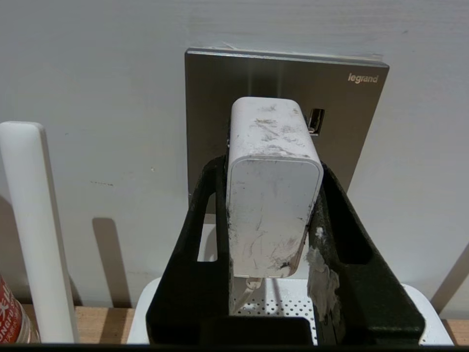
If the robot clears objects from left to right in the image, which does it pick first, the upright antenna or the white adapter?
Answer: the upright antenna
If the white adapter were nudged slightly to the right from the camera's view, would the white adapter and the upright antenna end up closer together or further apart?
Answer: further apart
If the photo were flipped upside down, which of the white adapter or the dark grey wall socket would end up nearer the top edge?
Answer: the white adapter
